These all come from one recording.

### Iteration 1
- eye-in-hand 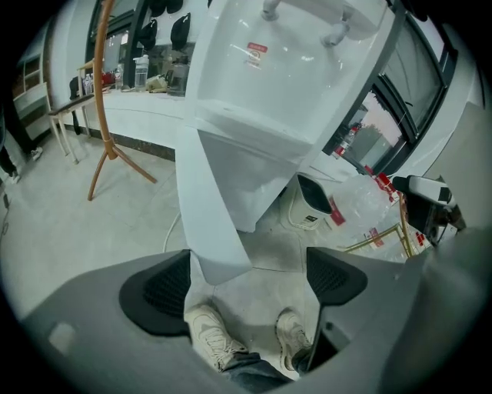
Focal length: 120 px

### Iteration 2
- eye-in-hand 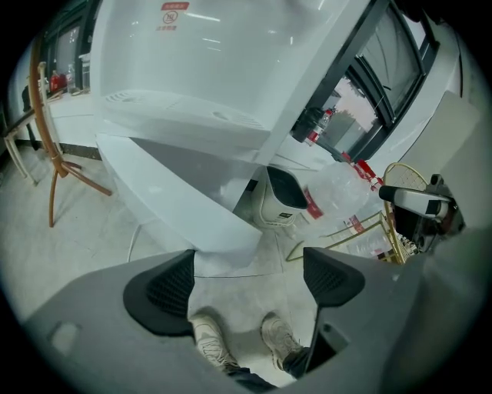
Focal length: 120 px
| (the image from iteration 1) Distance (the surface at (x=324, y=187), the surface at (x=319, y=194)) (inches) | 3 |
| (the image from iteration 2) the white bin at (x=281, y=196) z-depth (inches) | 23 |
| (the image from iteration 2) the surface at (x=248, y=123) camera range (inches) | 5 |
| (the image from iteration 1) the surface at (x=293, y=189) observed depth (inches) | 24 |
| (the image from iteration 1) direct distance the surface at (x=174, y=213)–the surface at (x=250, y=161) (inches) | 16 |
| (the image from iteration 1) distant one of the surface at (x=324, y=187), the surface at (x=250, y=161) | surface at (x=324, y=187) |
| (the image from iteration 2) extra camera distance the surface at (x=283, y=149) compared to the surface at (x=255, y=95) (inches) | 16 |
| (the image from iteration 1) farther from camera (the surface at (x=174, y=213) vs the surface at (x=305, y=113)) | surface at (x=174, y=213) |
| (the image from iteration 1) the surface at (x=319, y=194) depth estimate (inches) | 25 |
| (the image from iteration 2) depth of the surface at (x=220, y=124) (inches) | 4 |
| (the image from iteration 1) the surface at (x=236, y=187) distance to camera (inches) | 17 |
